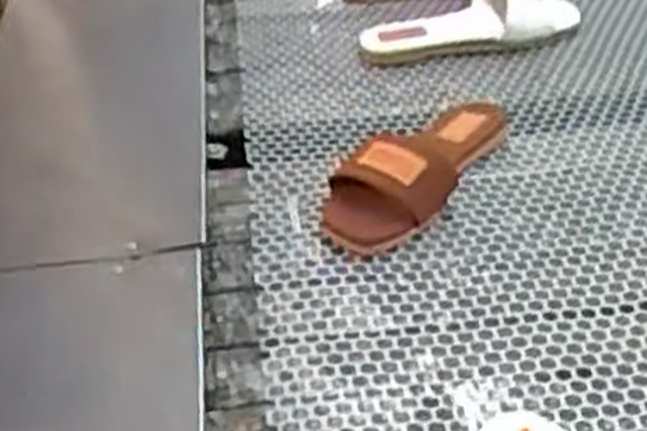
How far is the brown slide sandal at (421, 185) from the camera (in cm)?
92.3
